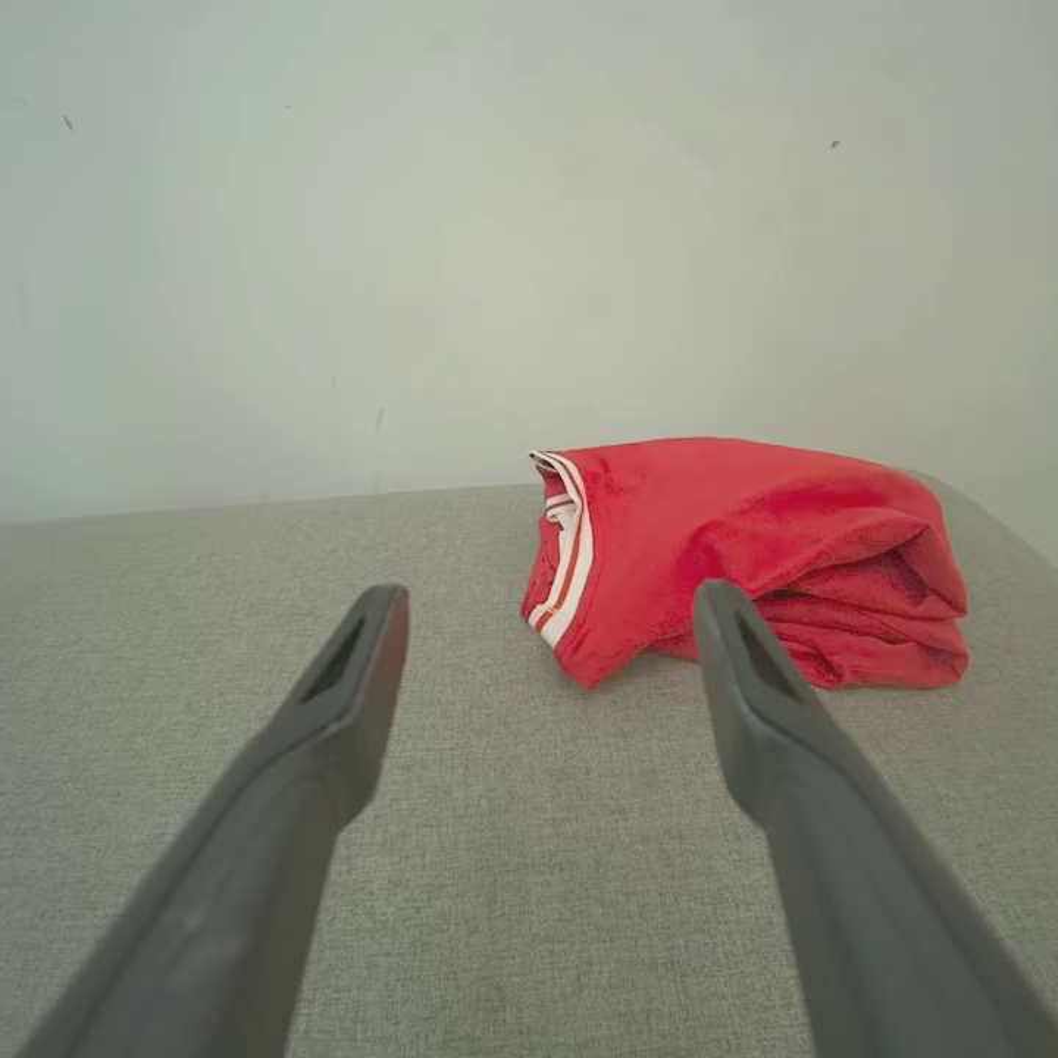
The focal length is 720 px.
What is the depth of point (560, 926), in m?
0.23
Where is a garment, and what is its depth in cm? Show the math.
Position in the image: (769, 542)
Endpoints: (533, 563), (954, 562)
Apparent span = √((954 - 533)² + (563 - 562)²) = 421 px
True span ≈ 19.4 cm
Distance = focal length · true span / apparent span = 720 · 19.4 / 421 = 33.2 cm
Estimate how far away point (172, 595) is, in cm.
37.4
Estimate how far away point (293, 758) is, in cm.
7.8
